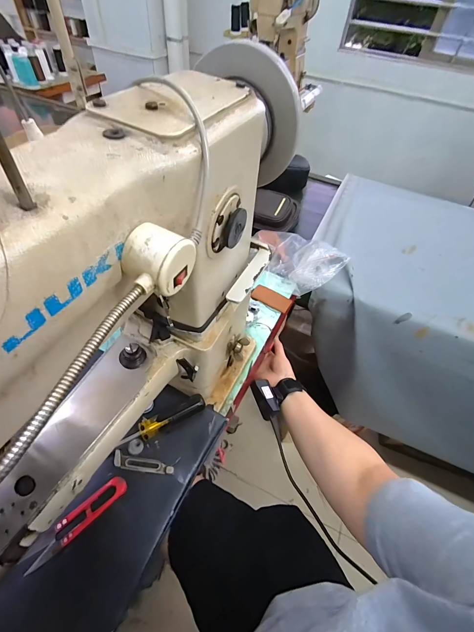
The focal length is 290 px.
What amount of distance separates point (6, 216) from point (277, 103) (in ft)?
0.896

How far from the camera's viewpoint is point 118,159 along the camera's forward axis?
0.159 m

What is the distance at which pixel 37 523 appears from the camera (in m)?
0.245

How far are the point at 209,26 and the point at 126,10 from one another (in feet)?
1.863

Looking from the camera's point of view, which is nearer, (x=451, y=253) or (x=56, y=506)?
(x=56, y=506)

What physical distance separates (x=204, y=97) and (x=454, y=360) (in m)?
0.678

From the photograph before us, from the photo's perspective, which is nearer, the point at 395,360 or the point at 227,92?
the point at 227,92

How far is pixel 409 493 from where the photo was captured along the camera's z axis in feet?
0.982

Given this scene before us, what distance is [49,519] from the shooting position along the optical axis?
10.02 inches

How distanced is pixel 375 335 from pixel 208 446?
449 millimetres

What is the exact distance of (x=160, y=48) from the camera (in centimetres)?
204.7

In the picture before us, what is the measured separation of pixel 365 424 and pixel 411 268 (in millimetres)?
739

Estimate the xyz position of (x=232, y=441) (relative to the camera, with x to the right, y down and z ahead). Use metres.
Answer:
(-0.019, 0.491, 1.158)

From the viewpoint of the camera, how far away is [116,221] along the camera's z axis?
0.157 meters

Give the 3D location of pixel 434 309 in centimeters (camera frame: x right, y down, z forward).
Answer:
(84.4, -2.9, 126.1)

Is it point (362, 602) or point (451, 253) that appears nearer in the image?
point (362, 602)

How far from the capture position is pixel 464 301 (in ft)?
3.705

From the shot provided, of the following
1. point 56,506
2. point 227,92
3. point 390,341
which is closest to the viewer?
point 227,92

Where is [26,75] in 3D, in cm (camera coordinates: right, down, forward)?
(-99.0, -112.9, 134.6)

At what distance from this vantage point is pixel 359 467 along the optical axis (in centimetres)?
38.6

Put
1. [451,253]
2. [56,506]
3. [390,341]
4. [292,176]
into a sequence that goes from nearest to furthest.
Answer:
[56,506] < [390,341] < [292,176] < [451,253]

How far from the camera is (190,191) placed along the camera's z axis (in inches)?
7.66

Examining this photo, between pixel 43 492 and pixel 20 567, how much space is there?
0.150 m
